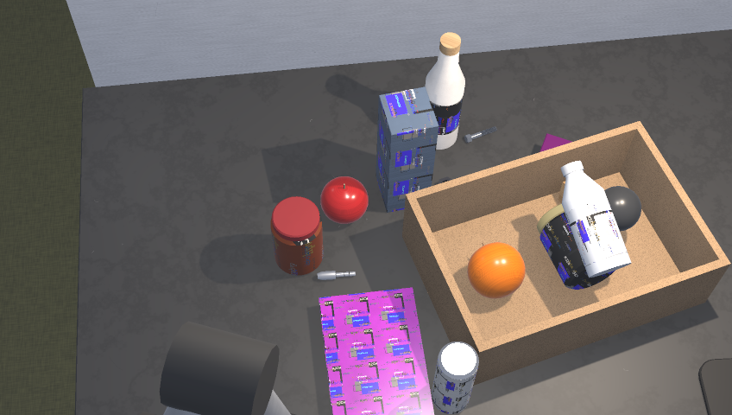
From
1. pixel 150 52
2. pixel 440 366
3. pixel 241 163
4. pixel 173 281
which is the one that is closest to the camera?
pixel 440 366

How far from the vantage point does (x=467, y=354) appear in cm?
131.1

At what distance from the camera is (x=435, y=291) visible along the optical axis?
1.459 m

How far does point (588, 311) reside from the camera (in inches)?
53.57

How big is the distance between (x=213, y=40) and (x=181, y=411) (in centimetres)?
106.8

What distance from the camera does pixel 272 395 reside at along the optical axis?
98.6 centimetres

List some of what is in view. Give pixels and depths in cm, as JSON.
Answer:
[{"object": "bottle", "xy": [592, 222], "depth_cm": 138.6}, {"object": "box", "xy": [405, 145], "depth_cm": 143.3}]

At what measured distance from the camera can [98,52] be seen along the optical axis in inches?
71.13

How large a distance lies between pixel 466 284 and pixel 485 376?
0.509 feet

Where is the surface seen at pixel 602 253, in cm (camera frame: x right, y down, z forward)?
(32.0, 6.3, 137.8)

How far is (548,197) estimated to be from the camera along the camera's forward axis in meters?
1.594

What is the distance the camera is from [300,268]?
1495 mm

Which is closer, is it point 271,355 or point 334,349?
point 271,355

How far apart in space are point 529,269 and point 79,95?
1.760 m

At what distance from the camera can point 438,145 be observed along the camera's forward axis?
5.360ft

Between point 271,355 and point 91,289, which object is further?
point 91,289

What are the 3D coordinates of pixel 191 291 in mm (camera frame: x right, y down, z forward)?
(-259, 125, 1502)

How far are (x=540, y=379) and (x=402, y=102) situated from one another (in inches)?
17.23
